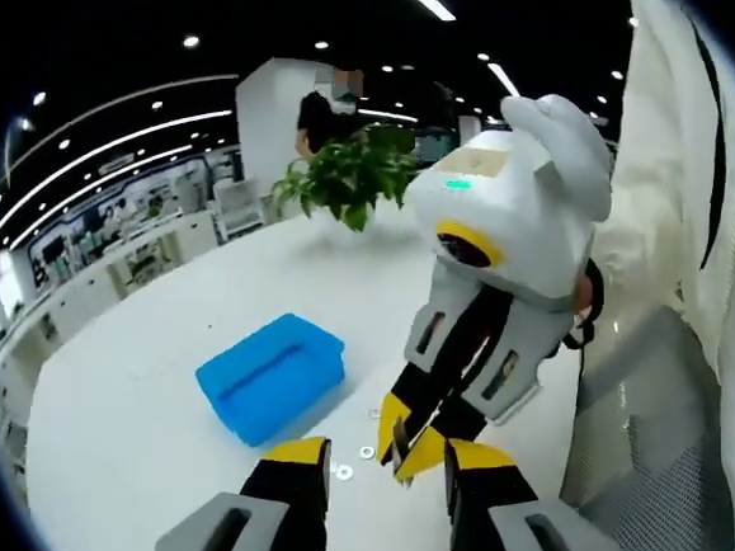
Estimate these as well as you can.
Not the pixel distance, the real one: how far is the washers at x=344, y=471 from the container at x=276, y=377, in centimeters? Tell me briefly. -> Just about 16.5 cm.
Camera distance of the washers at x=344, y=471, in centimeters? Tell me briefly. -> 20.6 cm, roughly.
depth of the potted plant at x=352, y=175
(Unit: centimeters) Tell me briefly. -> 58.4 cm or so.
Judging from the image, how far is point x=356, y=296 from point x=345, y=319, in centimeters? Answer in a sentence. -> It comes to 7.4 cm.
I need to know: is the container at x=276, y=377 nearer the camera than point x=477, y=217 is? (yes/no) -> no
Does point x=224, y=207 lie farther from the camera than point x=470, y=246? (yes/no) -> yes
